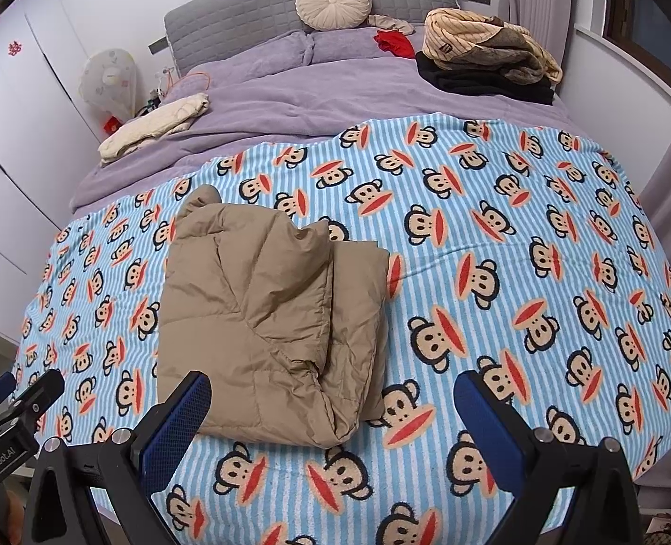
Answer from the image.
Q1. Which one is closer up, the surface at (485, 276) or the surface at (435, 171)?
a) the surface at (435, 171)
b) the surface at (485, 276)
A1. b

Q2. Which one is closer up, the surface at (108, 275) or the surface at (362, 399)?
a) the surface at (362, 399)
b) the surface at (108, 275)
A2. a

Q3. Which one is closer up, the surface at (523, 324) or the surface at (328, 113)?
a) the surface at (523, 324)
b) the surface at (328, 113)
A3. a

Q4. Checking: how far is the surface at (362, 399) from the surface at (328, 113)?
a) 139cm
b) 67cm
A4. b

Q5. I'd like the distance from the camera to the surface at (310, 126).
a) 39cm
b) 65cm
A5. b

Q6. I'm wondering how far the surface at (485, 276) is from the surface at (523, 324).
a) 9cm
b) 15cm
A6. a

